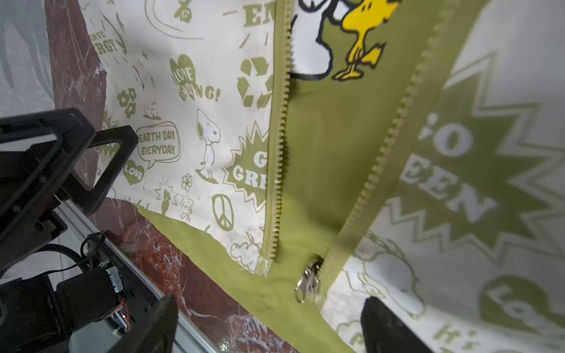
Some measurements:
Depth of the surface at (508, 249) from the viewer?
I'd say 8.2 cm.
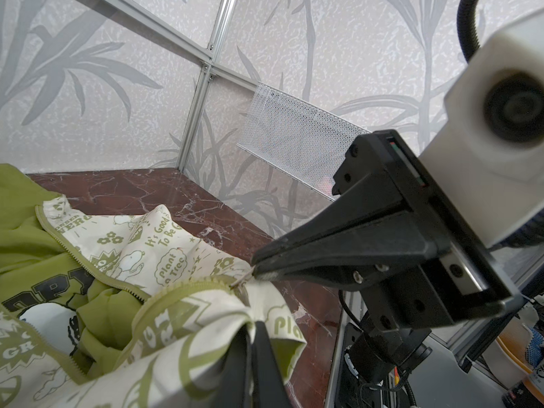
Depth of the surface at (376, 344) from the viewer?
I'd say 39.6 cm.
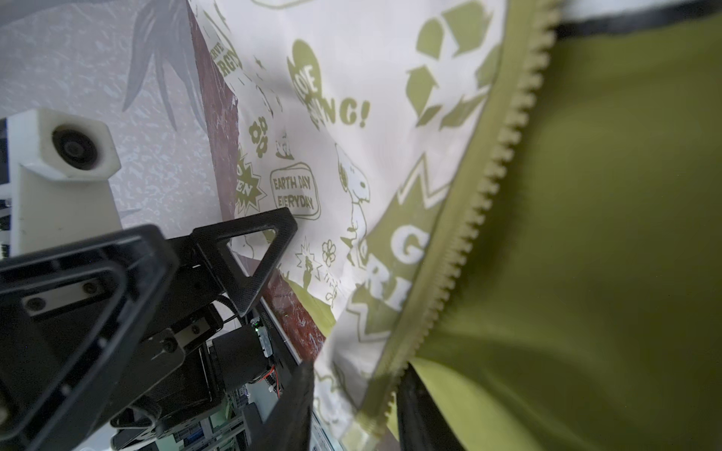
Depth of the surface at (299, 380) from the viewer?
I'd say 8.1 cm.
